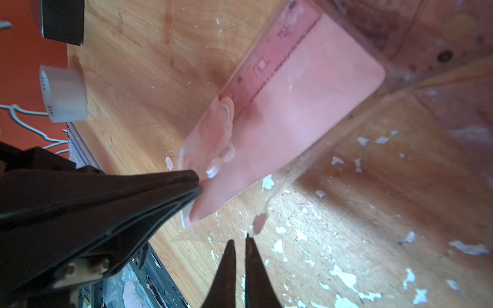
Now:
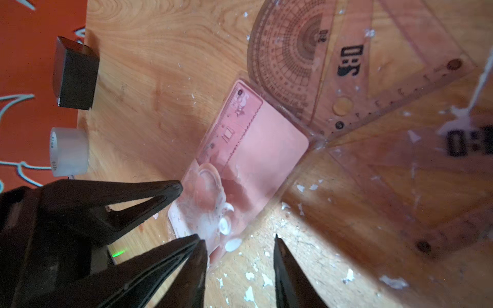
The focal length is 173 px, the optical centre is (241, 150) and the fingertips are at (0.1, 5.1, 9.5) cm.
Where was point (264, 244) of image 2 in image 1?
[302, 200]
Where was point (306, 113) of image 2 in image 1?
[392, 40]
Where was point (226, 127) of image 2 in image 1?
[262, 55]
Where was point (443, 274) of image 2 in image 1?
out of view
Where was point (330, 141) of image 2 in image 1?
[423, 80]
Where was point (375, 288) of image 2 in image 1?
[440, 252]
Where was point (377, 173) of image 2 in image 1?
[488, 123]
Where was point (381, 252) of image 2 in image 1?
[461, 217]
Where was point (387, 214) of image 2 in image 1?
[486, 174]
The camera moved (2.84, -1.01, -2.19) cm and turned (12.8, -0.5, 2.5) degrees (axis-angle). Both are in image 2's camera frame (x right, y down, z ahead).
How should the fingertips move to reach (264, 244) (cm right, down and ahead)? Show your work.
In image 1: (302, 200)
Lens distortion: small
With the camera's turn undone = (302, 200) rotated by (-12.8, 0.5, -2.5) degrees = (313, 243)
Parallax in x = 313 − 264 = 49 px
Pixels from centre = 313 − 241 = 72 px
Depth = (focal length × move right − pixels from centre × move ahead) ÷ parallax = (173 × 2.84 − 72 × (-2.19)) ÷ 49 = (491.32 − (-157.68)) ÷ 49 = 649 ÷ 49 = 13.2 cm
Right of the camera ≈ 1.8 cm
Down from the camera ≈ 6.7 cm
From the fingertips = (right, down, depth) − fingertips = (1.8, 6.7, 13.2) − (0.1, 5.1, 9.5) = (1.7, 1.6, 3.7) cm
Between the fingers? no
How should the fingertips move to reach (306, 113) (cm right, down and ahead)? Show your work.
In image 1: (392, 40)
Lens distortion: small
With the camera's turn undone = (392, 40) rotated by (-12.8, 0.5, -2.5) degrees = (374, 82)
Parallax in x = 374 − 306 = 68 px
Pixels from centre = 374 − 241 = 133 px
Depth = (focal length × move right − pixels from centre × move ahead) ÷ parallax = (173 × 2.84 − 133 × (-2.19)) ÷ 68 = (491.32 − (-291.27)) ÷ 68 = 782.59 ÷ 68 = 11.5 cm
Right of the camera ≈ 4.3 cm
Down from the camera ≈ -2.3 cm
From the fingertips = (right, down, depth) − fingertips = (4.3, -2.3, 11.5) − (0.1, 5.1, 9.5) = (4.2, -7.4, 2.0) cm
Between the fingers? no
